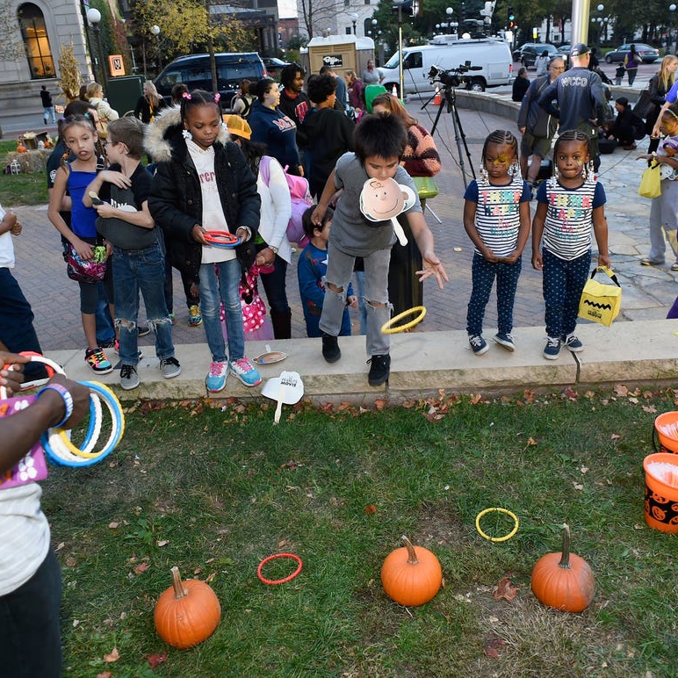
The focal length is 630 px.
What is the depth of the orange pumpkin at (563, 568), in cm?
279.7
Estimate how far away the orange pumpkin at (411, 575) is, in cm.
290.2
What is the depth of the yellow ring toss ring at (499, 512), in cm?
328.0
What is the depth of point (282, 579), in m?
3.183
